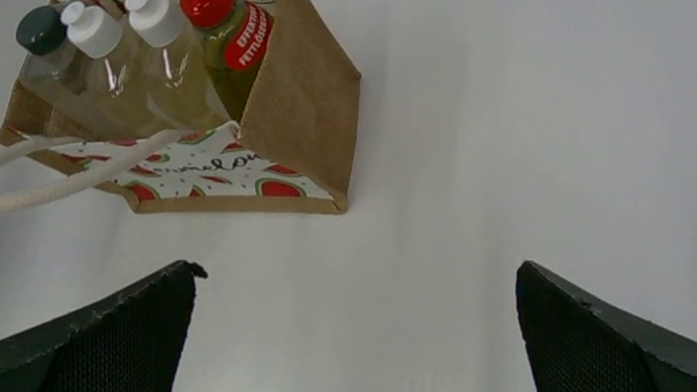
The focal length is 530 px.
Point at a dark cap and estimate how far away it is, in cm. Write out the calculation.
Location: (39, 34)
Opposite edges: (28, 12), (51, 50)
Apparent size = sqrt((51 - 28)**2 + (50 - 12)**2) = 44 px
True size ~ 3.2 cm
Distance from the camera = focal length * true size / apparent size = 530 * 3.2 / 44 = 38.5 cm
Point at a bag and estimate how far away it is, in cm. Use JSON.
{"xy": [286, 159], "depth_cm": 36.1}
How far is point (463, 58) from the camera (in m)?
0.461
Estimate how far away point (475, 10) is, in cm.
47.5
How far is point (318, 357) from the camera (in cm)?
40.1
